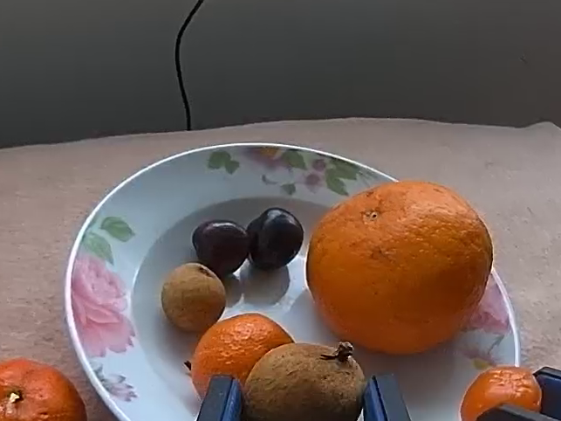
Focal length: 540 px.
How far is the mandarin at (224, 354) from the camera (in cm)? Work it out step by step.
True size ≈ 3.3 cm
Edge pixels: (192, 381), (269, 319)
Size in the image = √((269 − 192)² + (381 − 319)²) = 99 px
Distance from the camera = focal length × true size / size in the image = 540 × 3.3 / 99 = 18.0 cm
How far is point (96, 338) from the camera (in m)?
0.169
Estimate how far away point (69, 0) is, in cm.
34.4
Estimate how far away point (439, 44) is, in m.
0.519
